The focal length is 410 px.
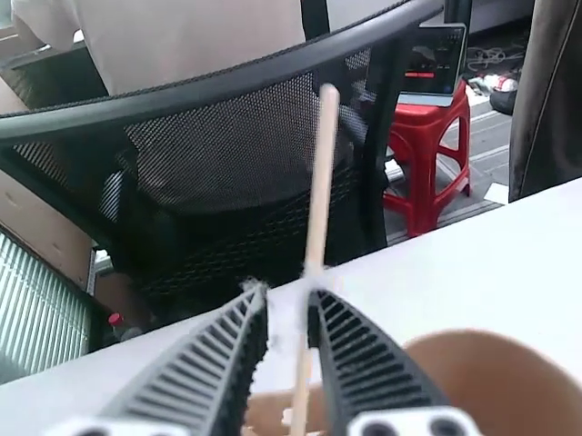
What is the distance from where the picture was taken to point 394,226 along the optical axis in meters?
1.45

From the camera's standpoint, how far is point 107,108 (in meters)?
0.40

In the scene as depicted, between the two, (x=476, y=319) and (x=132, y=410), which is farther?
(x=476, y=319)

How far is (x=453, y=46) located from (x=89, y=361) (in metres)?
1.18

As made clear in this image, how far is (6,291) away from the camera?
0.91 m

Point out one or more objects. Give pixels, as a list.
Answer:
- blurred paper cup (482,382)

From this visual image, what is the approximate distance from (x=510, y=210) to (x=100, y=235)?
0.50 meters

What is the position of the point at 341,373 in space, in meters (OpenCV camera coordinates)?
(0.011, 0.035, 0.092)

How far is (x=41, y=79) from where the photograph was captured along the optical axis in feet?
3.97

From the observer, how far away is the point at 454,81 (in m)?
1.18

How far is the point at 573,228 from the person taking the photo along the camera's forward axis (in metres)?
0.40

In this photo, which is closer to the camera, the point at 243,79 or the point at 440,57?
the point at 243,79

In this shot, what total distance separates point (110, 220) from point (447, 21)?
2046 mm

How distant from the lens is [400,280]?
1.310 feet

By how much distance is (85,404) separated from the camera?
368mm

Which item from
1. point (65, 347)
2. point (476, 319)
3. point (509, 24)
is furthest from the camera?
point (509, 24)

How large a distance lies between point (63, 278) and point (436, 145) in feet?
3.58

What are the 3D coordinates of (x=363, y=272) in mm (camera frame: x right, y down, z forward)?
(73, 54, 415)
